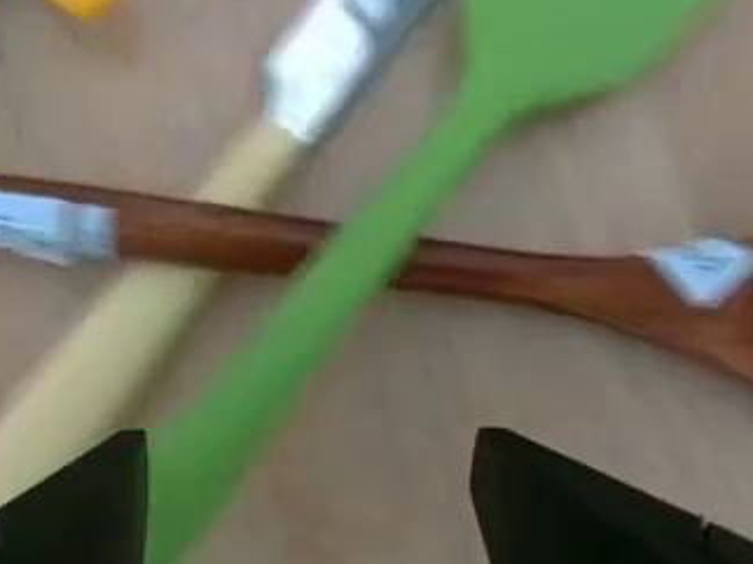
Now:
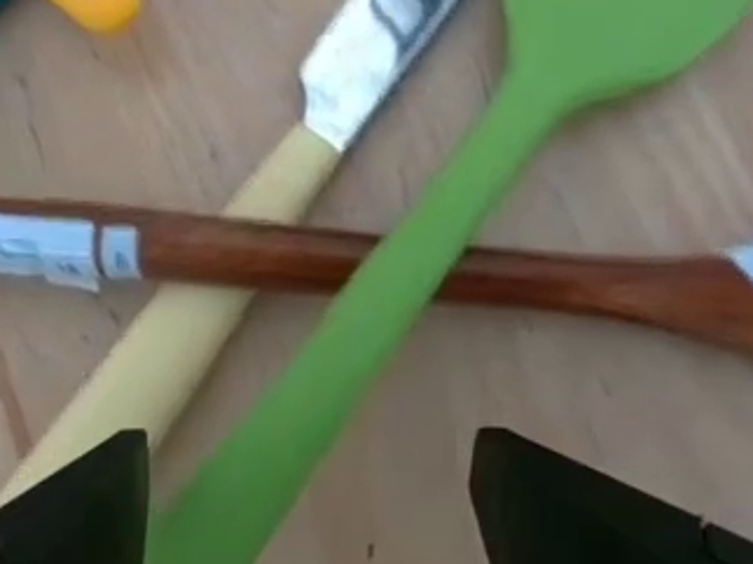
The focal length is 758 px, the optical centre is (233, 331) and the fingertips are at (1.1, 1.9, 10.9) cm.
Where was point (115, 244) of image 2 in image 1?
[91, 223]
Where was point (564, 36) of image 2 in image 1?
[518, 45]
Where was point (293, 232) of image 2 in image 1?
[257, 217]
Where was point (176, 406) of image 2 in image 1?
[140, 379]
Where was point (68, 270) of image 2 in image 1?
[41, 244]
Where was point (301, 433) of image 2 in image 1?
[258, 406]
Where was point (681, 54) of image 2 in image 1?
[625, 65]
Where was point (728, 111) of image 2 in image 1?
[658, 125]
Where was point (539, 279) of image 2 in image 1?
[479, 270]
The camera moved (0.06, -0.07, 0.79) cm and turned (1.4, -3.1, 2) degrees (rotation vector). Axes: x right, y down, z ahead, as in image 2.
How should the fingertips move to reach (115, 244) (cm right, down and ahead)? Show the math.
Match in image 1: (91, 223)
Lens distortion: small, but the shift is too small to rely on once the turn is undone
Estimated depth ≈ 12.8 cm
Right of the camera = (x - centre x) * depth / focal length = (115 - 233) * 12.8 / 758 = -2.0 cm
Down from the camera = (y - centre y) * depth / focal length = (244 - 331) * 12.8 / 758 = -1.5 cm
From the fingertips = (right, down, depth) - fingertips = (-2.0, -1.5, 12.8) - (1.1, 1.9, 10.9) = (-3.1, -3.4, 1.9) cm
Between the fingers? no
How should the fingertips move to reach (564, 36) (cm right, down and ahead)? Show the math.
Match in image 1: (518, 45)
Lens distortion: small, but the shift is too small to rely on once the turn is undone
Estimated depth ≈ 12.5 cm
Right of the camera = (x - centre x) * depth / focal length = (564 - 233) * 12.5 / 758 = 5.5 cm
Down from the camera = (y - centre y) * depth / focal length = (36 - 331) * 12.5 / 758 = -4.9 cm
From the fingertips = (right, down, depth) - fingertips = (5.5, -4.9, 12.5) - (1.1, 1.9, 10.9) = (4.4, -6.8, 1.6) cm
Between the fingers? no
